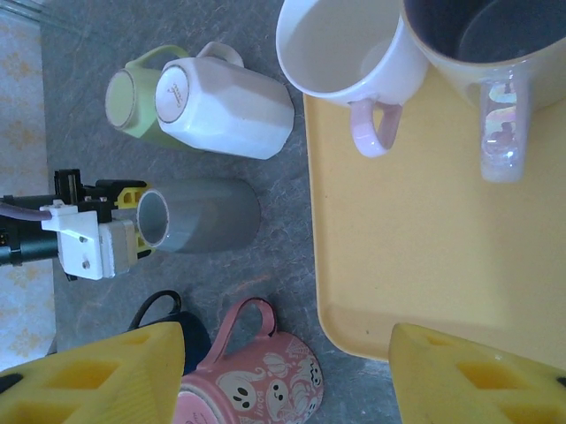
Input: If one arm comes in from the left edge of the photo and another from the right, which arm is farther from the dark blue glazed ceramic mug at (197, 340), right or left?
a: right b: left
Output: a
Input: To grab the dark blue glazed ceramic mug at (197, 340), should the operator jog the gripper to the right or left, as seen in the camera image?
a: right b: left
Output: b
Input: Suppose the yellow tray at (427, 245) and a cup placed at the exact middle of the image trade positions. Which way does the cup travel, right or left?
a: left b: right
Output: b
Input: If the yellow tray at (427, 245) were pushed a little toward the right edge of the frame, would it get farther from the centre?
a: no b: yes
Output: b
